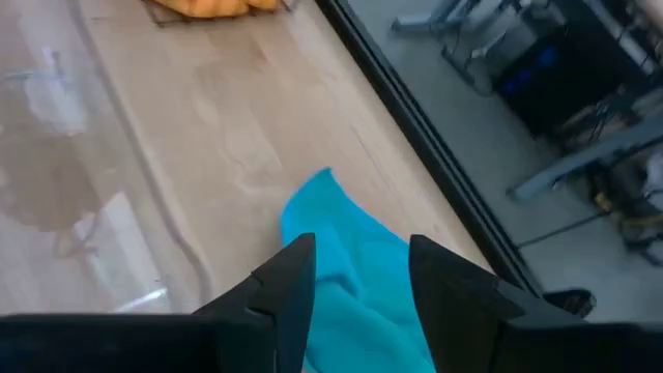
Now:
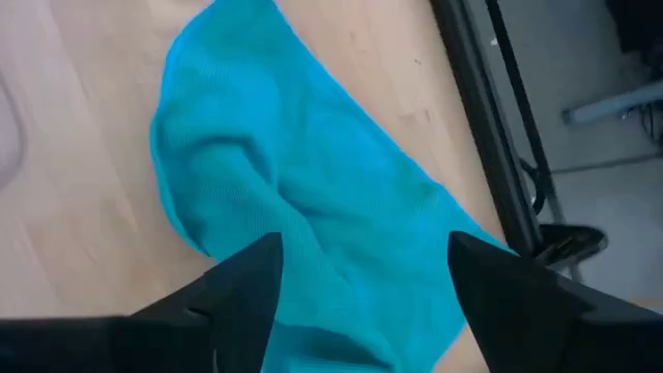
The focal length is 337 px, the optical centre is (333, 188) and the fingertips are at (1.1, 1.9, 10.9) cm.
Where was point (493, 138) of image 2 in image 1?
[484, 231]
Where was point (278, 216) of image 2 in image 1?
[381, 328]
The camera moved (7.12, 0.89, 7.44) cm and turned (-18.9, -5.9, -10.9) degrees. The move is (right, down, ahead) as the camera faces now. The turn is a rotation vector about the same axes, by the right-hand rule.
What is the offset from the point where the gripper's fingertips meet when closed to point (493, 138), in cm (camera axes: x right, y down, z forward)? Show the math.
Same point in image 1: (484, 231)
Lens distortion: small
Without the rotation = (484, 231) rotated by (18.9, 5.9, 10.9) degrees = (527, 152)
Parallax in x = 527 - 493 = 34 px
Pixels from centre = 527 - 333 = 194 px
Depth = (focal length × move right - pixels from centre × move ahead) / parallax = (337 × 7.12 - 194 × 7.44) / 34 = (2399.44 - 1443.36) / 34 = 956.08 / 34 = 28.1 cm
Right of the camera = (x - centre x) × depth / focal length = (493 - 333) × 28.1 / 337 = 13.3 cm
Down from the camera = (y - centre y) × depth / focal length = (138 - 188) × 28.1 / 337 = -4.2 cm
Offset = (right, down, depth) - fingertips = (13.3, -4.2, 28.1) - (1.1, 1.9, 10.9) = (12.2, -6.1, 17.2) cm
Would closing now pinch that exact spot? no
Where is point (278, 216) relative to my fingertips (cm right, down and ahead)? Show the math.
Same point in image 1: (381, 328)
Lens distortion: small
Without the rotation = (381, 328) rotated by (18.9, 5.9, 10.9) degrees = (396, 220)
Parallax in x = 396 - 278 = 118 px
Pixels from centre = 396 - 333 = 63 px
Depth = (focal length × move right - pixels from centre × move ahead) / parallax = (337 × 7.12 - 63 × 7.44) / 118 = (2399.44 - 468.72) / 118 = 1930.72 / 118 = 16.4 cm
Right of the camera = (x - centre x) × depth / focal length = (278 - 333) × 16.4 / 337 = -2.7 cm
Down from the camera = (y - centre y) × depth / focal length = (216 - 188) × 16.4 / 337 = 1.4 cm
Offset = (right, down, depth) - fingertips = (-2.7, 1.4, 16.4) - (1.1, 1.9, 10.9) = (-3.8, -0.5, 5.5) cm
Would closing now pinch that exact spot? no
